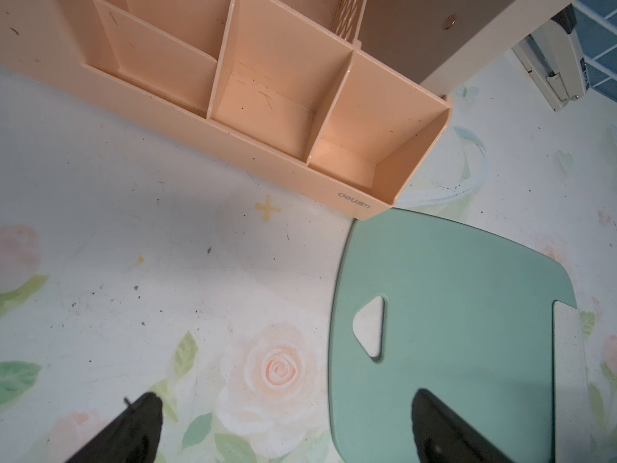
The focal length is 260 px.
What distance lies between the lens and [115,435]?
0.064 m

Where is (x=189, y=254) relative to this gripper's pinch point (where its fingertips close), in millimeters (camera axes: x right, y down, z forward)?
(-92, -36, 115)

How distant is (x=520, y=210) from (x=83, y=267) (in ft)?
1.602

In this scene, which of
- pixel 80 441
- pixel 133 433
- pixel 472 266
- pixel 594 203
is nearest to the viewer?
pixel 133 433

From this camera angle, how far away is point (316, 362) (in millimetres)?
231

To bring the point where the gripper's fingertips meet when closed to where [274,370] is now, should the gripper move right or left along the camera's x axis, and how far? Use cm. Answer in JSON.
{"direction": "left", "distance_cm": 2.2}

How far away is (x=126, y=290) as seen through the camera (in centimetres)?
18.7

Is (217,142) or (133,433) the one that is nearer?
(133,433)

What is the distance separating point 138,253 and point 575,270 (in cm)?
53.7

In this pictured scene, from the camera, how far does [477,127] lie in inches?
14.44

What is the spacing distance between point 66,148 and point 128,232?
0.076m

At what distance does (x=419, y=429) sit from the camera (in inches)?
3.39

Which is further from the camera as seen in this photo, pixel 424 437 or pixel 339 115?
pixel 339 115

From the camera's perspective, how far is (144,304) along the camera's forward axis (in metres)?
0.190

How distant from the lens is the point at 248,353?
212 mm

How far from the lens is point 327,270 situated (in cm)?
25.0

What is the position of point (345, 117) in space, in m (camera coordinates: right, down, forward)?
(0.030, -0.091, 0.230)

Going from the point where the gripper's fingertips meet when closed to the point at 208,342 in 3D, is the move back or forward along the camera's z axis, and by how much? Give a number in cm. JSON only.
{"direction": "forward", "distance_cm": 10.9}

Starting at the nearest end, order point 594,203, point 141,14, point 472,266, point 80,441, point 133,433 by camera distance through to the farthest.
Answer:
point 133,433
point 80,441
point 141,14
point 472,266
point 594,203

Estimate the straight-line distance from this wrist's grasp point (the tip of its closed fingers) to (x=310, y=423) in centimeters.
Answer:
16.4

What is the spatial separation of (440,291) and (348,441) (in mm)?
169

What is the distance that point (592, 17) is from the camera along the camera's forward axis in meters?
0.412

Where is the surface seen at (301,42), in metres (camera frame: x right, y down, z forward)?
(-0.006, -0.119, 0.179)

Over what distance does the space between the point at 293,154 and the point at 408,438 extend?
27.0 cm

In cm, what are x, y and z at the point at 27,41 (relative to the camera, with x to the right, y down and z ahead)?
(-17.3, -11.0, 15.0)

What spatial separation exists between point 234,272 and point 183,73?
0.148 meters

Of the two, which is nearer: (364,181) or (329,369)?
(329,369)
